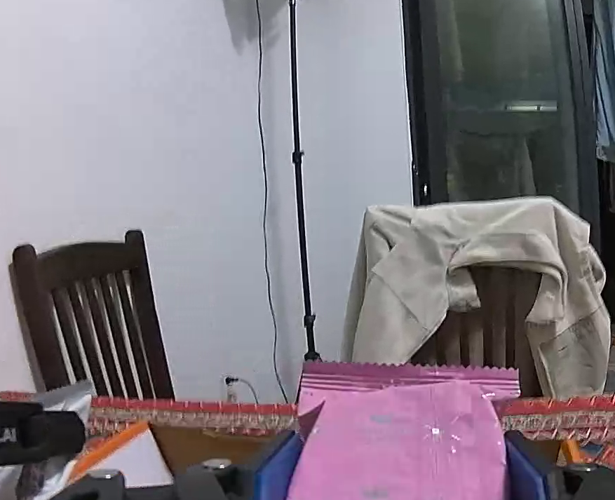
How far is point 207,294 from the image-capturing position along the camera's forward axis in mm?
1492

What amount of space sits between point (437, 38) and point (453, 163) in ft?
1.61

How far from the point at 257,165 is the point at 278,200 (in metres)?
0.15

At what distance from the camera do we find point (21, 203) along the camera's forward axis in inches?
34.11

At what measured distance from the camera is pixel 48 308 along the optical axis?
857 millimetres

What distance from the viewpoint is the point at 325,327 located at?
1.82 metres

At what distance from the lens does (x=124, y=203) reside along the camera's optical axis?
1171 millimetres

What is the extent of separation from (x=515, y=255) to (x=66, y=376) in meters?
0.91

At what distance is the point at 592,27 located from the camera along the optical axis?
2.17 meters

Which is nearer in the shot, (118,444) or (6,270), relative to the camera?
(118,444)

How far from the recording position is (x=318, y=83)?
1.79 metres

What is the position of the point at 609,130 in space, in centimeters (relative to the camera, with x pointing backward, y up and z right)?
(-216.3, 62.1, 140.9)

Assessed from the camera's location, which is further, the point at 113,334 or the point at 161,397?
the point at 161,397

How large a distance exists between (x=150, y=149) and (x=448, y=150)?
3.644 feet

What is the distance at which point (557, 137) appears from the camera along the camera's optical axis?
5.837 feet

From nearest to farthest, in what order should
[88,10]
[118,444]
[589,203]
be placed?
[118,444] < [88,10] < [589,203]

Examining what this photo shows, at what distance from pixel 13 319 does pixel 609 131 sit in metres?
2.47

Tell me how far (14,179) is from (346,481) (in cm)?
94.6

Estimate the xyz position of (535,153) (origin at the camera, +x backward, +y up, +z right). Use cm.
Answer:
(-182.8, 38.6, 84.7)

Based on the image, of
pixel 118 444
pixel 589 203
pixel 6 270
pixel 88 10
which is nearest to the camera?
pixel 118 444

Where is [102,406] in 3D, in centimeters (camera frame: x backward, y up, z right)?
(-63.9, -19.7, -28.2)

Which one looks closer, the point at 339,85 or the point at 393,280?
the point at 393,280

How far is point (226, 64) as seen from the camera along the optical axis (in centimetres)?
171.0
